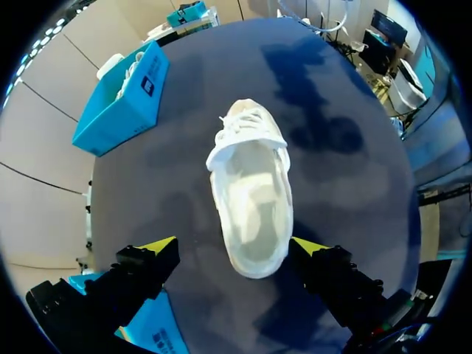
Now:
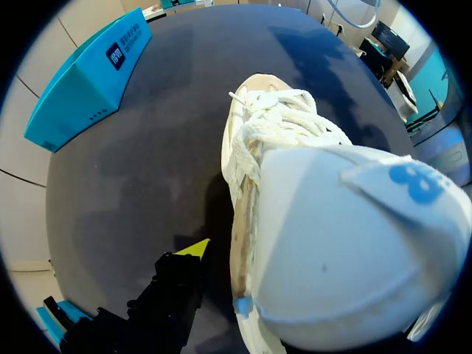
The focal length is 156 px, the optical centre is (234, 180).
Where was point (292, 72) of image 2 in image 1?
[273, 86]
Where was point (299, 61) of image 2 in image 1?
[280, 76]
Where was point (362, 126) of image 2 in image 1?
[329, 119]
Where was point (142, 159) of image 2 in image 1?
[177, 155]
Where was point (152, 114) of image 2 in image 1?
[181, 128]
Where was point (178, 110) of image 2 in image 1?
[198, 125]
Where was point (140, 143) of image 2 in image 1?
[175, 146]
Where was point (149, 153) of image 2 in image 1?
[181, 152]
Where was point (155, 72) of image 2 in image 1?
[179, 97]
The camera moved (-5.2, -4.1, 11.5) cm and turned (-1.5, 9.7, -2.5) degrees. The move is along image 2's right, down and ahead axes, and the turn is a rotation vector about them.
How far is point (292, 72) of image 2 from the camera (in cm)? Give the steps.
Match in image 1: (273, 86)
Lens distortion: too large to triangulate
Depth by eye ≈ 21.1 cm
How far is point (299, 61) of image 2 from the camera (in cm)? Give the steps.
Match in image 1: (280, 76)
Lens distortion: too large to triangulate
Depth by eye ≈ 22.0 cm
